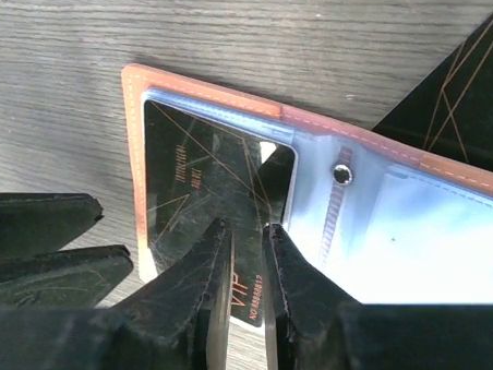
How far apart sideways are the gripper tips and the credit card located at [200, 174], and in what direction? left 0.6in
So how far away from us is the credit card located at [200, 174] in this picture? 6.4in
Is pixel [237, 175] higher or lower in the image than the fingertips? higher
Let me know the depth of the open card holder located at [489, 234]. 4.8in
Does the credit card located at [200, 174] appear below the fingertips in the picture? no
